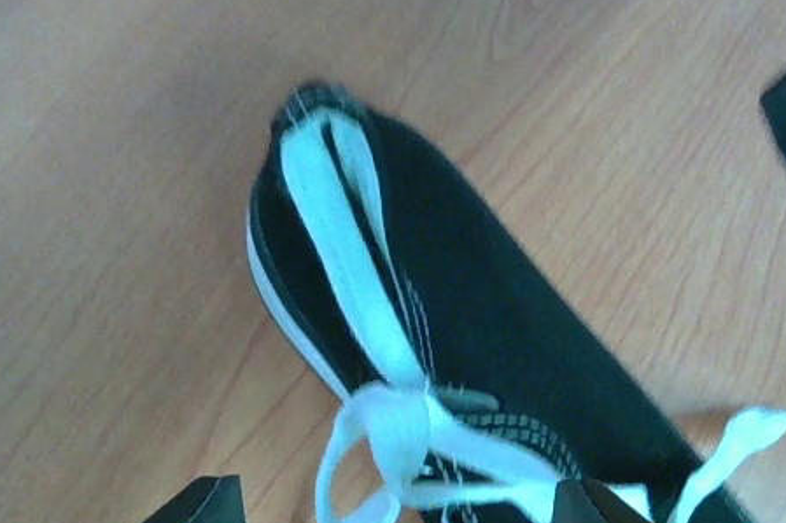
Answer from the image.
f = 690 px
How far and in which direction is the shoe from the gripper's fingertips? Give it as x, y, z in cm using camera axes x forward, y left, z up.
(6.4, -2.0, 0.6)
